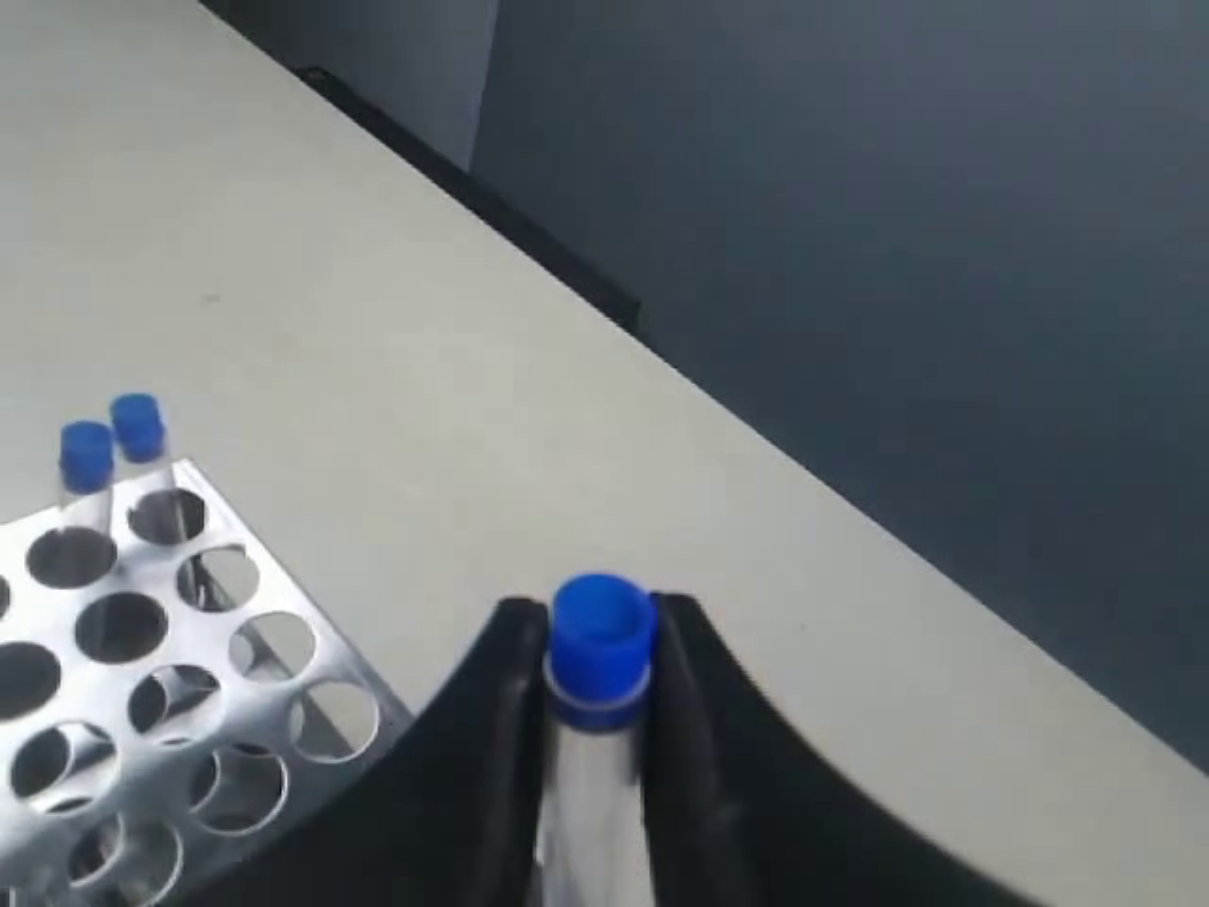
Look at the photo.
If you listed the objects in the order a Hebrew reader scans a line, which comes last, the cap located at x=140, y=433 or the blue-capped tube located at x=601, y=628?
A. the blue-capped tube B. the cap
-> B
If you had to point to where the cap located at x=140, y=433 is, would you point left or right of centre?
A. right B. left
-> B
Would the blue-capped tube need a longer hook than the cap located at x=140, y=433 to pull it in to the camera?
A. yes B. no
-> B
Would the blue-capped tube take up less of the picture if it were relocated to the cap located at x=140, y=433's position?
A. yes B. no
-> A
